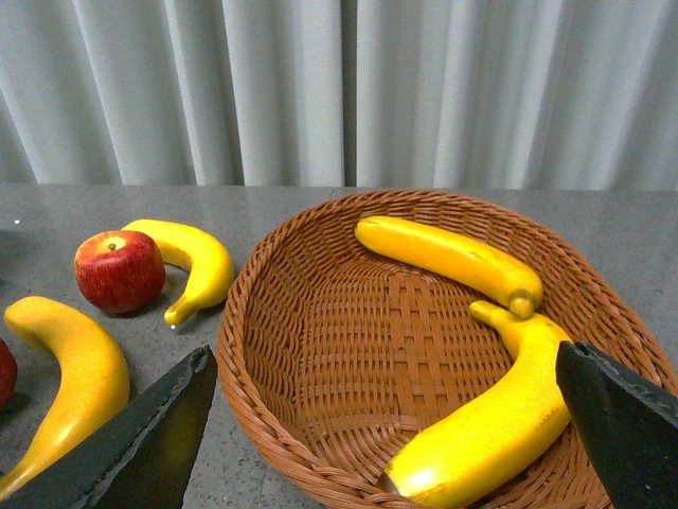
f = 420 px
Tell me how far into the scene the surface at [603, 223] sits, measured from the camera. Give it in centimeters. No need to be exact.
52 centimeters

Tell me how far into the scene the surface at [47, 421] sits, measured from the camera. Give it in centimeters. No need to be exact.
23 centimeters

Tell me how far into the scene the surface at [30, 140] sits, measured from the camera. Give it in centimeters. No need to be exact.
62 centimeters

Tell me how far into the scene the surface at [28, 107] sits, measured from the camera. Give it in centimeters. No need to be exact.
59 centimeters

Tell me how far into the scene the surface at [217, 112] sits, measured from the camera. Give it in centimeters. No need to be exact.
61 centimeters

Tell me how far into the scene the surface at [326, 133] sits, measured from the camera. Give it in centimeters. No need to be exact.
60 centimeters

